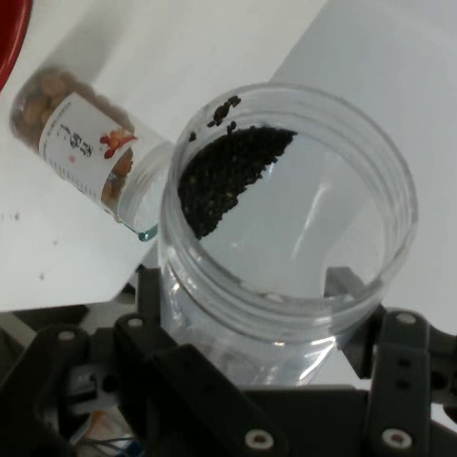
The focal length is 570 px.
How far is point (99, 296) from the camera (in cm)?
80.2
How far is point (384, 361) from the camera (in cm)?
12.1
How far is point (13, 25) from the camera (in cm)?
26.9
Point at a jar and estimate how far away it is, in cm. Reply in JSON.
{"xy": [93, 143], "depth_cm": 37.8}
